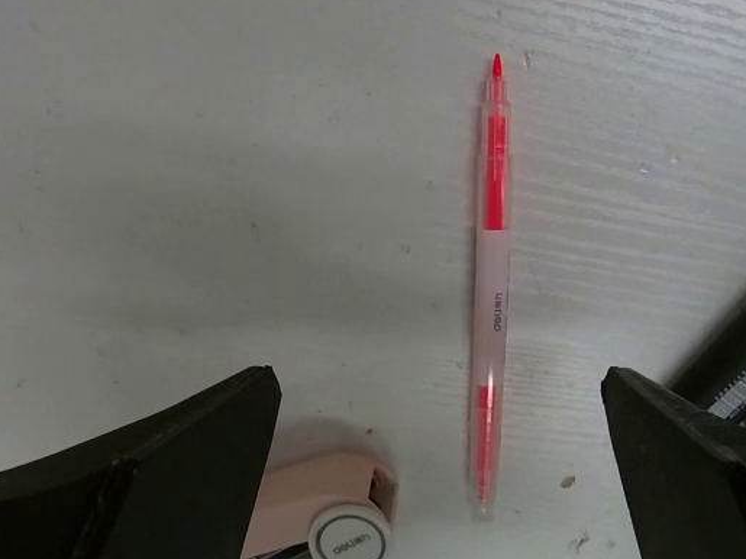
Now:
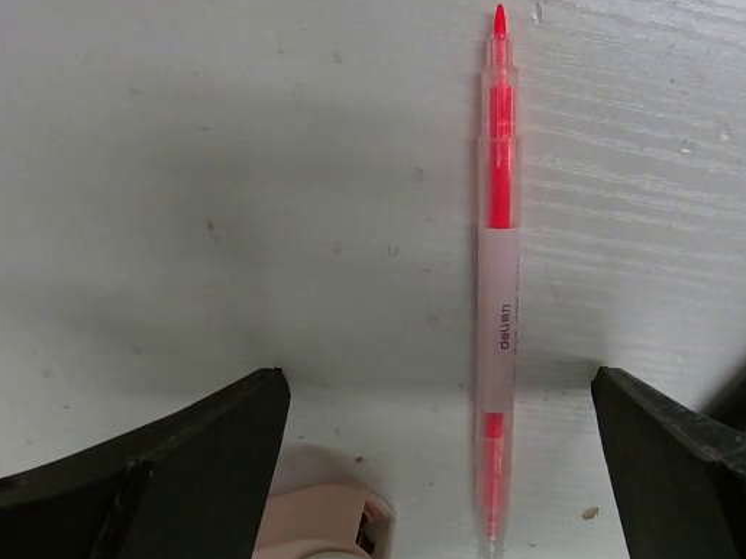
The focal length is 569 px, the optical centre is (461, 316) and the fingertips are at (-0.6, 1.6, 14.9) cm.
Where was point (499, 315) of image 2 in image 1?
[493, 302]
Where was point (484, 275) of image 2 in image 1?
[481, 269]
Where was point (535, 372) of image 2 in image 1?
[521, 353]
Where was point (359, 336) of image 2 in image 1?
[374, 321]
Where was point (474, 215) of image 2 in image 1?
[473, 219]
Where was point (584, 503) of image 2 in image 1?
[563, 472]
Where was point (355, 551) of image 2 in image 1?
[368, 504]
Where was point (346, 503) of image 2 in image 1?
[359, 468]
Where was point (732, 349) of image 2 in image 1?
[683, 335]
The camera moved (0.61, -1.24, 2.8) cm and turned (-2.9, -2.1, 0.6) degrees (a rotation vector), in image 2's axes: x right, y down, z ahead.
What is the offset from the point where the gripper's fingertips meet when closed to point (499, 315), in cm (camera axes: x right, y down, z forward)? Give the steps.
Same point in image 1: (493, 302)
Lens distortion: small
Corrected for the turn = (493, 302) rotated by (2.9, 2.1, -0.6) degrees = (514, 273)
Parallax in y = 273 - 315 = -42 px
Pixels from centre = 273 - 316 = -43 px
Depth = (focal length * move down - pixels from centre * move ahead) / parallax = (569 * (-1.24) - (-43) * 2.8) / (-42) = (-705.56 - (-120.4)) / (-42) = -585.16 / (-42) = 13.9 cm
Right of the camera = (x - centre x) * depth / focal length = (499 - 461) * 13.9 / 569 = 0.9 cm
Down from the camera = (y - centre y) * depth / focal length = (315 - 316) * 13.9 / 569 = 0.0 cm
Offset = (right, down, depth) - fingertips = (0.9, 0.0, 13.9) - (-0.6, 1.6, 14.9) = (1.5, -1.6, -1.0) cm
If I closed now, would that point be between the fingertips? maybe
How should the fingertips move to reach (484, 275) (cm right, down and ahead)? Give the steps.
Same point in image 1: (481, 269)
Lens distortion: small
Corrected for the turn = (481, 269) rotated by (2.9, 2.1, -0.6) degrees = (501, 239)
Parallax in y = 239 - 275 = -36 px
Pixels from centre = 239 - 316 = -77 px
Depth = (focal length * move down - pixels from centre * move ahead) / parallax = (569 * (-1.24) - (-77) * 2.8) / (-36) = (-705.56 - (-215.6)) / (-36) = -489.96 / (-36) = 13.6 cm
Right of the camera = (x - centre x) * depth / focal length = (484 - 461) * 13.6 / 569 = 0.5 cm
Down from the camera = (y - centre y) * depth / focal length = (275 - 316) * 13.6 / 569 = -1.0 cm
Offset = (right, down, depth) - fingertips = (0.5, -1.0, 13.6) - (-0.6, 1.6, 14.9) = (1.1, -2.6, -1.3) cm
If I closed now, would that point be between the fingertips? no
